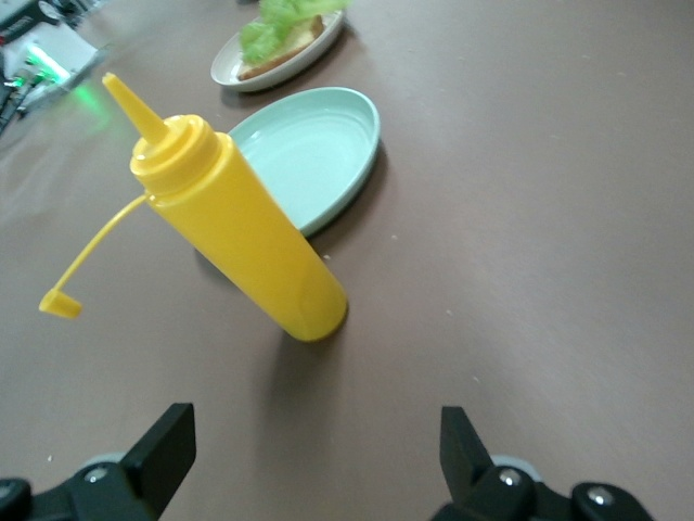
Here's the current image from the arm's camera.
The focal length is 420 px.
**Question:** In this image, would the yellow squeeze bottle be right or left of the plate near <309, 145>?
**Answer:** left

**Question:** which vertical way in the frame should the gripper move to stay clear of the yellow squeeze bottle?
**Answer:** down

